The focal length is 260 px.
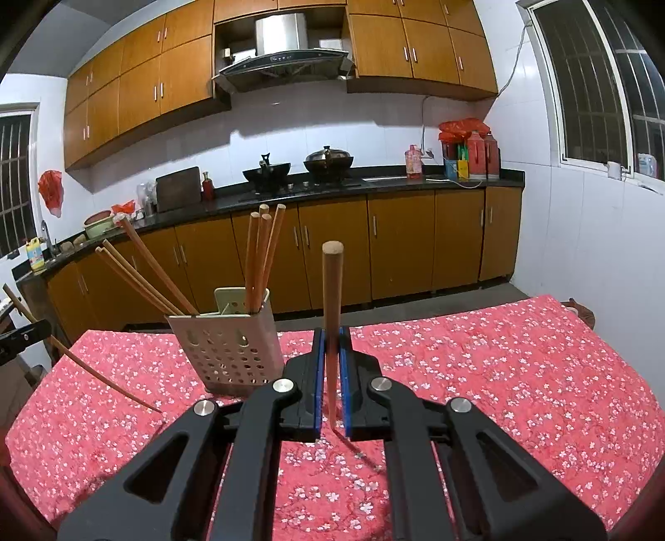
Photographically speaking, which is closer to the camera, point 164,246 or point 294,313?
point 164,246

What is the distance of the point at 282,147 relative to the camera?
172.1 cm

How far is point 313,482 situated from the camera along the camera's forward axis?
19.9cm

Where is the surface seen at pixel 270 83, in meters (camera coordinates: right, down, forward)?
(-0.445, -1.347, 1.454)

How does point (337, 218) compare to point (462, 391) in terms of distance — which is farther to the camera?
point (337, 218)

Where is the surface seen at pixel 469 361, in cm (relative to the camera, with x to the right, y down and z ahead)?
(21.2, 14.1, 33.9)

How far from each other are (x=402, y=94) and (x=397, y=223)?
114.2 centimetres

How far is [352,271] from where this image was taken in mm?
1526

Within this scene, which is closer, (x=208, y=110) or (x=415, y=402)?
(x=415, y=402)

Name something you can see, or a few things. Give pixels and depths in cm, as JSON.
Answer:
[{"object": "floral tablecloth", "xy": [499, 375], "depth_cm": 29.7}]

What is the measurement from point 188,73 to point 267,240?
1792 mm

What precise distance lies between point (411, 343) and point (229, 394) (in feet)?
0.982

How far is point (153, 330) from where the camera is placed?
1560 mm

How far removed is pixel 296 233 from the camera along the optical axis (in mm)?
1403

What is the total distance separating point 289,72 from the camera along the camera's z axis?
1311 mm

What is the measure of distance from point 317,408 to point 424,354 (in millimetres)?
351

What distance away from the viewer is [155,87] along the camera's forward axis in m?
1.097

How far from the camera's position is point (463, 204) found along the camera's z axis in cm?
140.7
